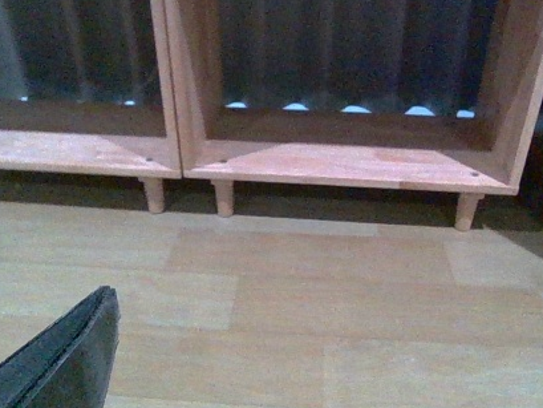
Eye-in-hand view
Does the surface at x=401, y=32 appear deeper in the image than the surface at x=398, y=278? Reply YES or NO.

YES

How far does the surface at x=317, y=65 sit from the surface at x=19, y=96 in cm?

66.7 cm

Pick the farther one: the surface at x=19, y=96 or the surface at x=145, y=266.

The surface at x=19, y=96

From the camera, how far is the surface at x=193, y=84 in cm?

93.5 cm

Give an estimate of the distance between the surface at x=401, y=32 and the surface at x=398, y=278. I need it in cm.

50.7 cm

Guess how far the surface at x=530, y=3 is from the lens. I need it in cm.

81.5 cm

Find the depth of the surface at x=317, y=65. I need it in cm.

111.6 cm

